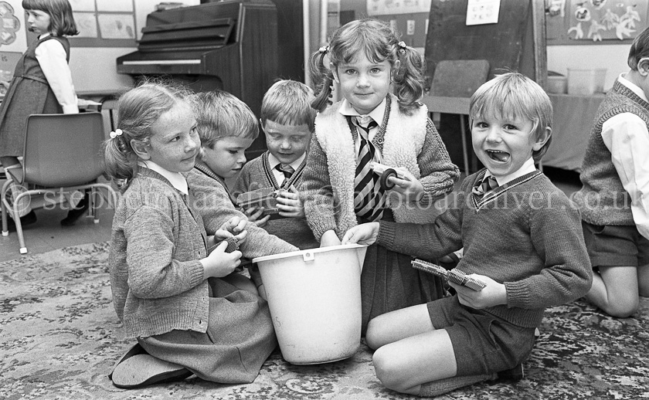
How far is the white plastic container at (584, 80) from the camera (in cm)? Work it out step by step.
Opposite edges: (566, 81), (605, 81)
True size ~ 24.5 cm
Apparent size = 605 - 566 = 39 px
Focal length ~ 610 px
Depth = focal length * true size / apparent size = 610 * 24.5 / 39 = 383.2 cm
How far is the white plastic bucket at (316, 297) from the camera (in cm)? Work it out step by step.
Opposite edges: (310, 249), (310, 365)
True size ~ 29.0 cm
Apparent size = 365 - 249 = 116 px
Depth = focal length * true size / apparent size = 610 * 29.0 / 116 = 152.5 cm
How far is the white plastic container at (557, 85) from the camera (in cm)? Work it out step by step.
Opposite edges: (546, 84), (566, 84)
True size ~ 13.5 cm
Apparent size = 566 - 546 = 20 px
Depth = focal length * true size / apparent size = 610 * 13.5 / 20 = 411.8 cm
